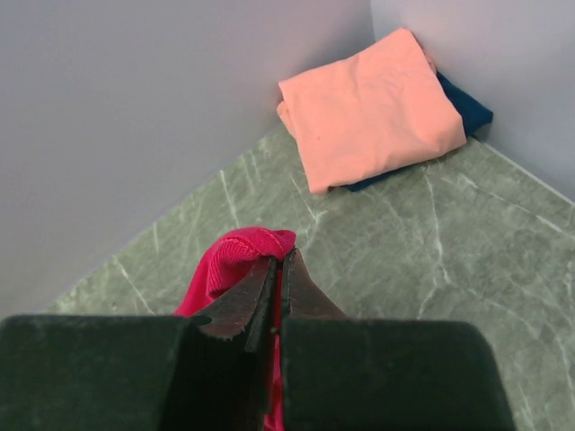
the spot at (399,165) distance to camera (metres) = 0.495
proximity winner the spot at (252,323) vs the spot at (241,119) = spot at (252,323)
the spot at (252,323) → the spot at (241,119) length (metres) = 0.548
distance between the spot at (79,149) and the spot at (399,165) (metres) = 0.436
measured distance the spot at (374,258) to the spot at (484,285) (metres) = 0.138
